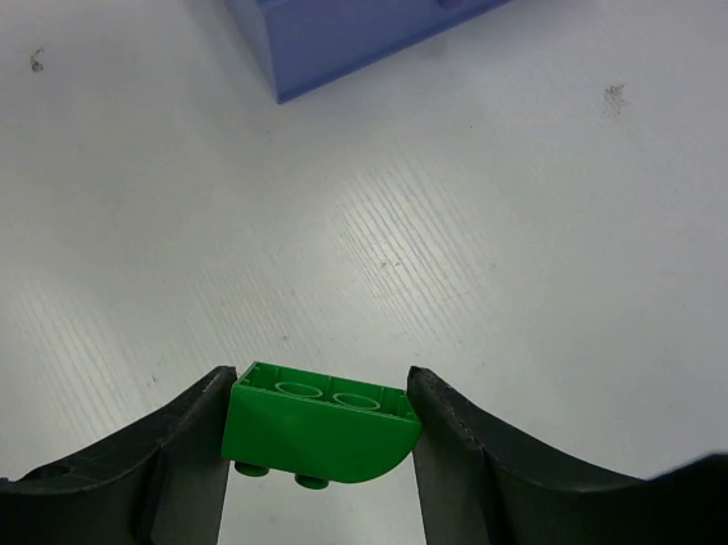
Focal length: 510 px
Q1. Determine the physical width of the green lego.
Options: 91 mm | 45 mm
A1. 45 mm

